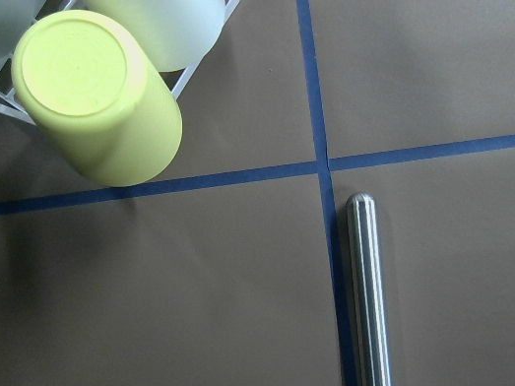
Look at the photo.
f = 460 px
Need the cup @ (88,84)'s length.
Roughly 9.5 cm at its longest.
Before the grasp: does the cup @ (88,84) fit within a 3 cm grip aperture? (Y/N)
N.
